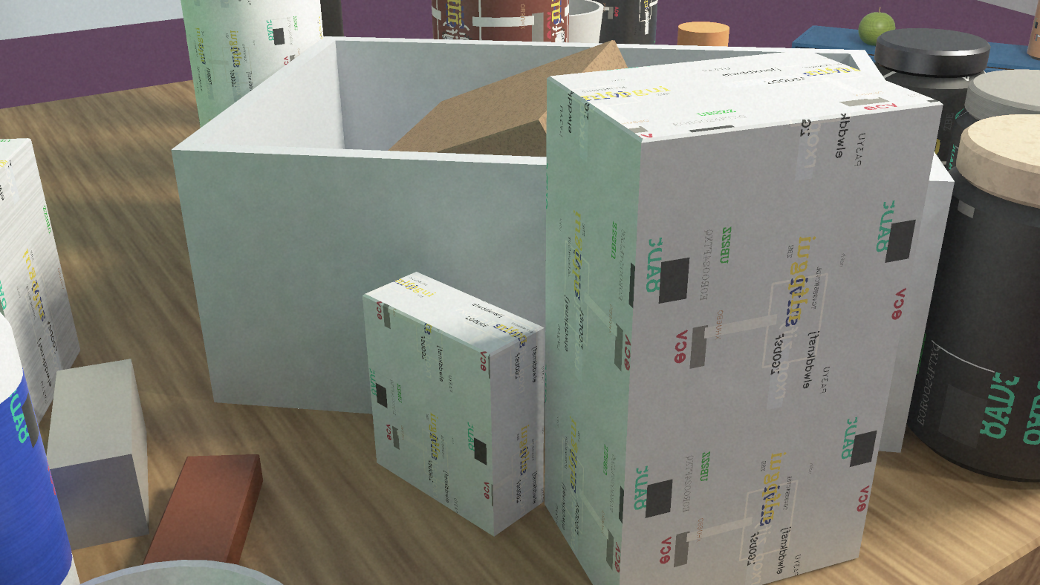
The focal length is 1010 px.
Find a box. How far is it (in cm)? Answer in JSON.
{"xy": [724, 310], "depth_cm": 29.4}
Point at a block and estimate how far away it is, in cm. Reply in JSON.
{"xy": [99, 453], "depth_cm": 36.3}
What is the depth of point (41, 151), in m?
0.774
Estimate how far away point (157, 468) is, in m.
0.416
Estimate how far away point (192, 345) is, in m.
0.506
